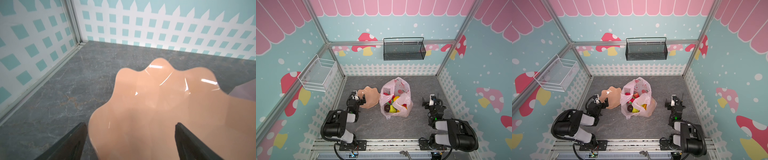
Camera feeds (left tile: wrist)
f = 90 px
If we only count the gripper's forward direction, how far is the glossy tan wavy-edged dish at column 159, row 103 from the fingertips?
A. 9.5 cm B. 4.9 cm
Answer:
A
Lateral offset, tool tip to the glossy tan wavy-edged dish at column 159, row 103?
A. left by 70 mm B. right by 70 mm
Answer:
B
